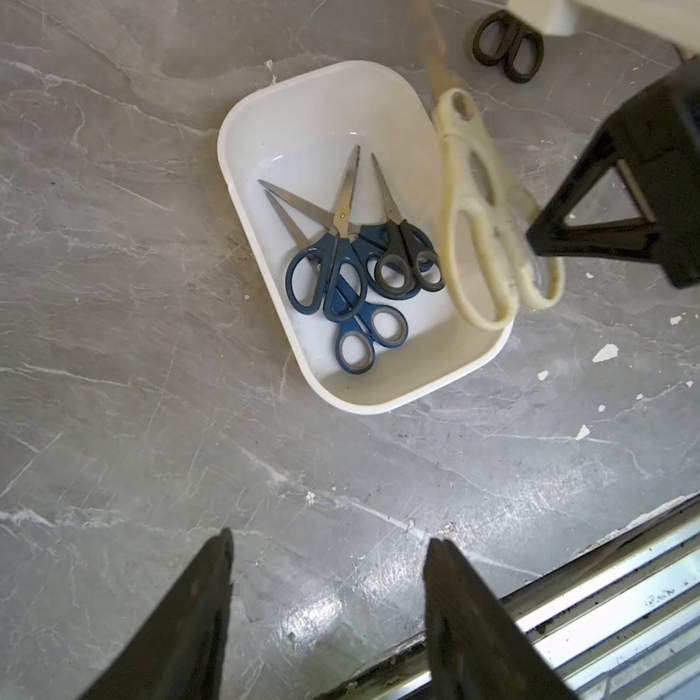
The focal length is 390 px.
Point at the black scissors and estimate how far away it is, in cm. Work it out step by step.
Location: (516, 32)
Endpoints: (478, 28), (540, 64)
Apparent span = √((540 − 478)² + (64 − 28)²) = 72 px
Physical span ≈ 7.3 cm
Distance = focal length × physical span / apparent span = 390 × 7.3 / 72 = 39.5 cm
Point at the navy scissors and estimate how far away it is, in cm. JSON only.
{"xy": [329, 254], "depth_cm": 33.0}
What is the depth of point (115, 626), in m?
0.284
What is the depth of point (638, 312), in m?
0.353
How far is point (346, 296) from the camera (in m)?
0.332
